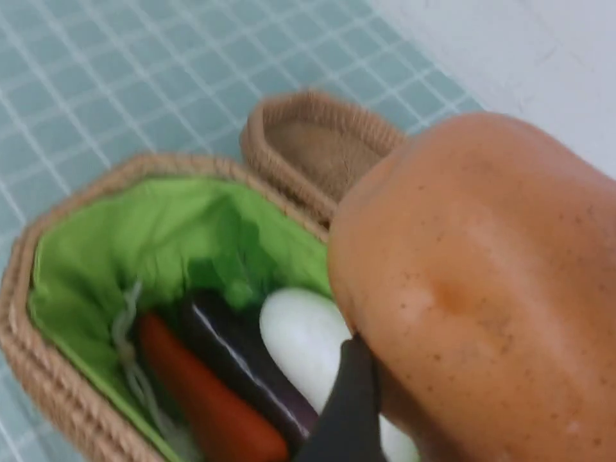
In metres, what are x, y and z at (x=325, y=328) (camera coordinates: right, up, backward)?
(0.011, -0.058, -0.346)

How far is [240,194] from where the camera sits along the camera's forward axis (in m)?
0.363

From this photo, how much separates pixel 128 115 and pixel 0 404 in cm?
26.8

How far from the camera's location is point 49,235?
0.315 metres

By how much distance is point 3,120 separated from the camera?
50.7 cm

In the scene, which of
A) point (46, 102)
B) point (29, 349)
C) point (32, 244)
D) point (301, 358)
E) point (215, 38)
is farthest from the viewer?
point (215, 38)

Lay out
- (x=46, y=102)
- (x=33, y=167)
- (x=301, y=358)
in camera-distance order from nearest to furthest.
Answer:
(x=301, y=358) → (x=33, y=167) → (x=46, y=102)

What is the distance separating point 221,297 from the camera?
0.390 meters

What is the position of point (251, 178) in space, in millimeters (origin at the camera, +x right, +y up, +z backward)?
(-35, 33, -358)

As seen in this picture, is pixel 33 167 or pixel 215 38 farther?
pixel 215 38

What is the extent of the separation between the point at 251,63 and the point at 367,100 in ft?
0.402

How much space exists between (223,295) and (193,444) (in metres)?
0.096

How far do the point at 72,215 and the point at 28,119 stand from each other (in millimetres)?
236

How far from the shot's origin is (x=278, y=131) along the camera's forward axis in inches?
18.84

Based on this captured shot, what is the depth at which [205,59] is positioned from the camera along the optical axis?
0.586 meters

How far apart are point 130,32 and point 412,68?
292mm

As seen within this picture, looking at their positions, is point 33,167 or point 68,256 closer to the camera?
point 68,256

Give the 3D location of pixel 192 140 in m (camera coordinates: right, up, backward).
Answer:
(-0.104, 0.082, -0.526)

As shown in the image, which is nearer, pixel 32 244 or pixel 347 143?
pixel 32 244

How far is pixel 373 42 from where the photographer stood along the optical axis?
63.7 centimetres

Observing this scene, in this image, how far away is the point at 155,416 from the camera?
377 millimetres

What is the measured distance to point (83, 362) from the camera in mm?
278
